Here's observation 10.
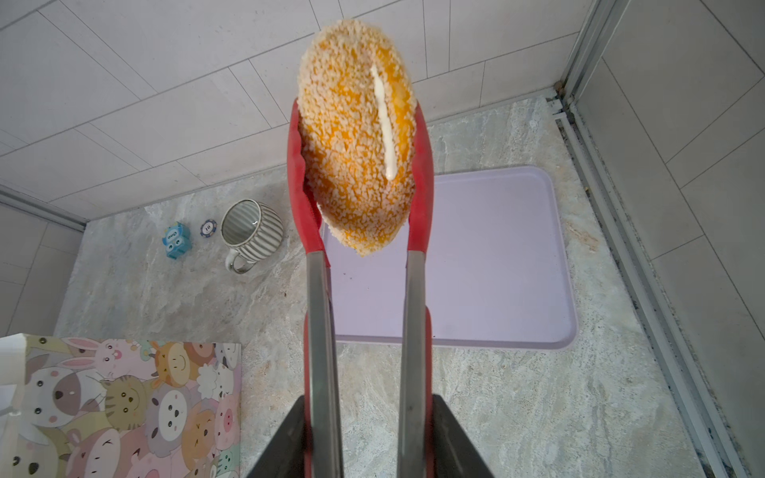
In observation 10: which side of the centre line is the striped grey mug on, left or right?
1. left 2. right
1
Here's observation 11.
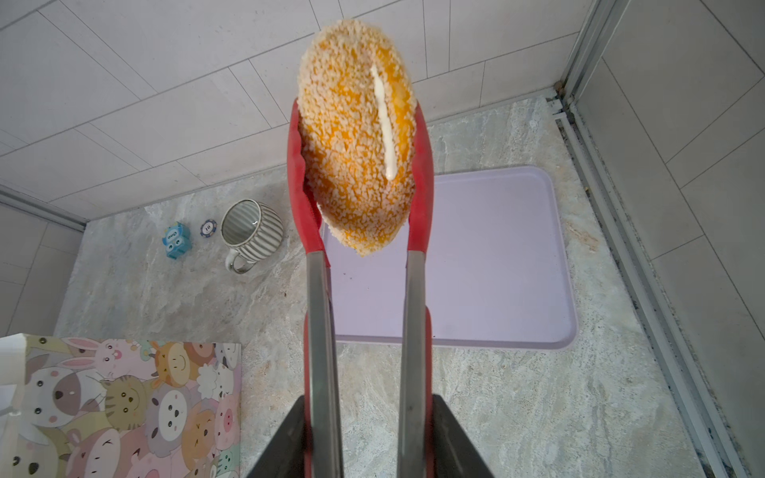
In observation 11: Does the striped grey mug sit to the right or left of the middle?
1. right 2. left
2
